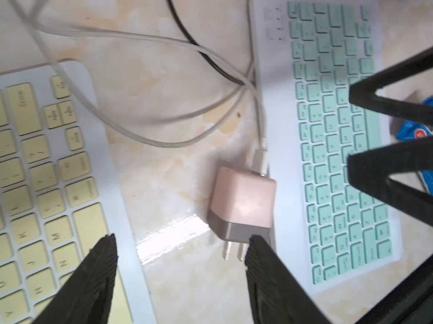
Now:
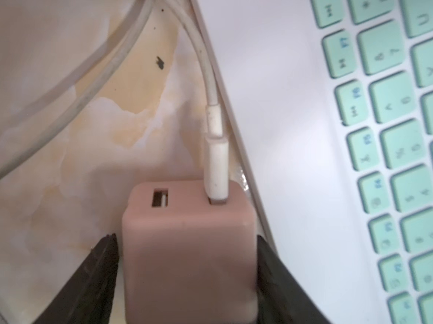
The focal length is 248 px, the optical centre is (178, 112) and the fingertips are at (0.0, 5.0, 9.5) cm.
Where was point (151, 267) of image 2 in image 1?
[241, 196]
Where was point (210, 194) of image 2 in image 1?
[260, 172]
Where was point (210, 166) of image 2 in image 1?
[263, 161]
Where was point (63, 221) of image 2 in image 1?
[179, 178]
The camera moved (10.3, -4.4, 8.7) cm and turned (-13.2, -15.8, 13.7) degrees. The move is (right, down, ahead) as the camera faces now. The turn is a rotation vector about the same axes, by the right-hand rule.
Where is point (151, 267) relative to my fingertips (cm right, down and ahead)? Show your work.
Same point in image 1: (241, 196)
Lens distortion: small
With the camera's turn undone = (241, 196) rotated by (13.2, 15.8, -13.7) degrees = (330, 116)
Shift in x = 330 - 151 = 179 px
Pixels from centre = 330 - 178 = 152 px
Depth = (focal length * move right - pixels from centre * move ahead) / shift = (248 * 10.3 - 152 * 8.7) / 179 = (2554.4 - 1322.4) / 179 = 1232 / 179 = 6.9 cm
Right of the camera ~ -0.7 cm
Down from the camera ~ 4.0 cm
Offset = (right, down, depth) - fingertips = (-0.7, 4.0, 6.9) - (0.0, 5.0, 9.5) = (-0.7, -1.0, -2.6) cm
If I closed now, would that point be between the fingertips? no
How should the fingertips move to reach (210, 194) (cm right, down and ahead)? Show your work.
Same point in image 1: (260, 172)
Lens distortion: small
With the camera's turn undone = (260, 172) rotated by (13.2, 15.8, -13.7) degrees = (350, 86)
Shift in x = 350 - 210 = 140 px
Pixels from centre = 350 - 178 = 172 px
Depth = (focal length * move right - pixels from centre * move ahead) / shift = (248 * 10.3 - 172 * 8.7) / 140 = (2554.4 - 1496.4) / 140 = 1058 / 140 = 7.6 cm
Right of the camera ~ 1.0 cm
Down from the camera ~ 2.3 cm
Offset = (right, down, depth) - fingertips = (1.0, 2.3, 7.6) - (0.0, 5.0, 9.5) = (1.0, -2.7, -1.9) cm
If I closed now, would that point be between the fingertips? no
